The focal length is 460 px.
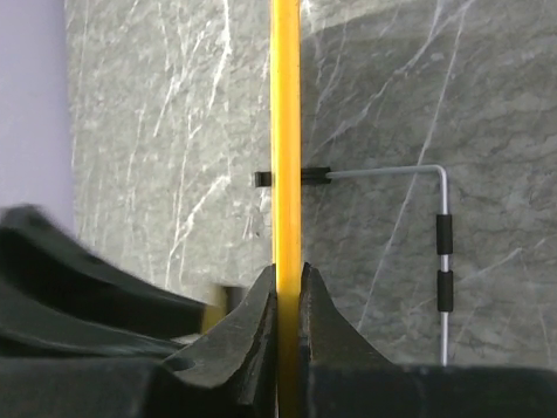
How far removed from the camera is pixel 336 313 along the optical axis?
0.10 m

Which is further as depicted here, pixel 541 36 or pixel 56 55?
pixel 56 55

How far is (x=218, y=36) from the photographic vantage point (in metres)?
0.48

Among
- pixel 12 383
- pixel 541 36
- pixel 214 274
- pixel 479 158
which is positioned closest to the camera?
pixel 12 383

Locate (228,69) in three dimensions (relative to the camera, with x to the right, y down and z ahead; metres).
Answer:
(-0.049, -0.139, 0.468)

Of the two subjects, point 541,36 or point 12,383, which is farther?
point 541,36

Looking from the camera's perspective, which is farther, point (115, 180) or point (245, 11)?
point (115, 180)

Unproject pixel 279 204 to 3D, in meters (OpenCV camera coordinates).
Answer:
(0.000, -0.001, 0.113)

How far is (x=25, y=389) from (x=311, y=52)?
14.84 inches

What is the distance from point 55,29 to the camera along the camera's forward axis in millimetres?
833

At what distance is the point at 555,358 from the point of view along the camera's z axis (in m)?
0.25

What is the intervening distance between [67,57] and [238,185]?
1.734 feet

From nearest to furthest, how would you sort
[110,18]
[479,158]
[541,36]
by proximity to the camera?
[541,36], [479,158], [110,18]

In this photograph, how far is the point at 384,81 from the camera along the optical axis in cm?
32.8

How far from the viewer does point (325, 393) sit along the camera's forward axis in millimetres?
32

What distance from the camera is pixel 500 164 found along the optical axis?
0.878 ft

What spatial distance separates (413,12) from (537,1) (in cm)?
8.1

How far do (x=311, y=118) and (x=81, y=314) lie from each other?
0.23m

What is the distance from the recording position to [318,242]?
0.38m

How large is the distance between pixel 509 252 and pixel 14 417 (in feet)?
0.92

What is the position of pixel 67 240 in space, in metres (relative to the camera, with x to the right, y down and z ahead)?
(-0.108, 0.016, 0.242)

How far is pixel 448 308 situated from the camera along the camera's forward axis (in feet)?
0.96

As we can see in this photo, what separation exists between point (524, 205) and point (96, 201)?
0.65m
